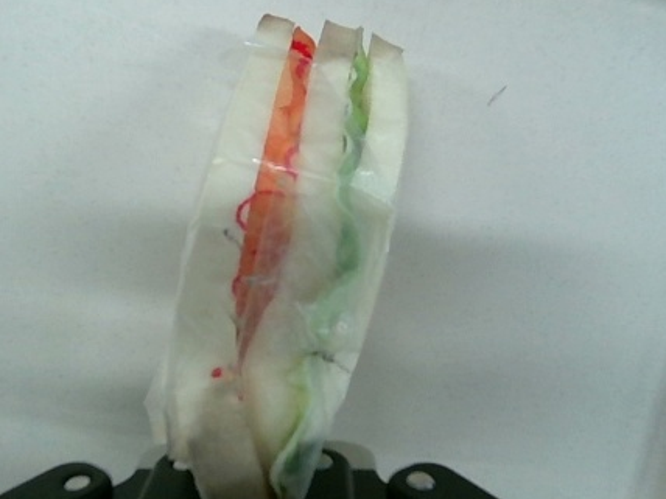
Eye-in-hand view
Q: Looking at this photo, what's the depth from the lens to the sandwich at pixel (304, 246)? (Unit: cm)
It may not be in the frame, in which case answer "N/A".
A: 11.9 cm.
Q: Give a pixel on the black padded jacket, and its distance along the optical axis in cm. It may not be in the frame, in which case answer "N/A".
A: N/A
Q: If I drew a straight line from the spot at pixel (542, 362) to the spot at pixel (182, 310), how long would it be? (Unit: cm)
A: 17.9 cm.
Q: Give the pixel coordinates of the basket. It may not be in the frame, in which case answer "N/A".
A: N/A
